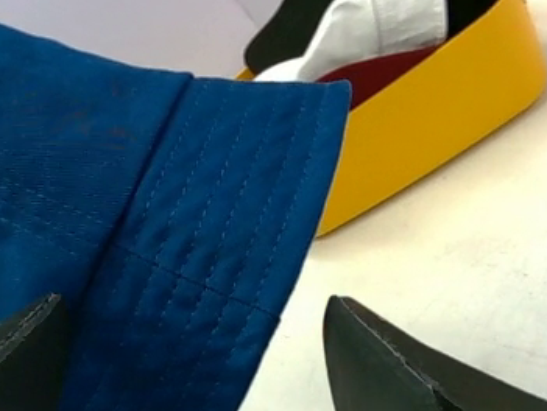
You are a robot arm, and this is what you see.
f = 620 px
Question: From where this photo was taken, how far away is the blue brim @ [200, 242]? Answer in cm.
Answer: 15.2 centimetres.

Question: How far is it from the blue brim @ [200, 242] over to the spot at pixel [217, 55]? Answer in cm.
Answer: 79.3 centimetres.

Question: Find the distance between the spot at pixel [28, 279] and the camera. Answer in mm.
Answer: 151 millimetres.

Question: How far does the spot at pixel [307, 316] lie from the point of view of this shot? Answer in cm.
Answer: 57.2 centimetres.

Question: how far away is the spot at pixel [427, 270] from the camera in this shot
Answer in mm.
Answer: 525 millimetres.

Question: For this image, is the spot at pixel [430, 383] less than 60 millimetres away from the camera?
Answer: No.

